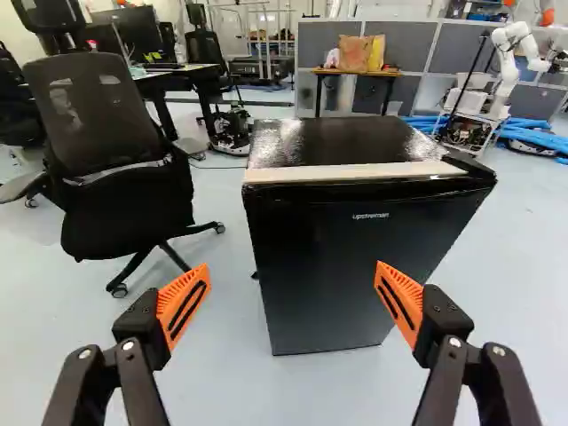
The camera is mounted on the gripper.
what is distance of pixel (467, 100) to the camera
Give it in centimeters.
about 215.6 cm
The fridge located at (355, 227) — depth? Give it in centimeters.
about 41.2 cm
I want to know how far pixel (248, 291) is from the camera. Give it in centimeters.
about 109.4 cm
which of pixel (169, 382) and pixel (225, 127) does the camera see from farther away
pixel (225, 127)
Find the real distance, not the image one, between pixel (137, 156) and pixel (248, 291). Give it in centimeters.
about 79.8 cm
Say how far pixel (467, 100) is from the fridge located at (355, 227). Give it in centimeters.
about 274.9 cm
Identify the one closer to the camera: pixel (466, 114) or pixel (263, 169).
pixel (263, 169)
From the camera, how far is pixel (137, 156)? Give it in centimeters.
about 89.1 cm
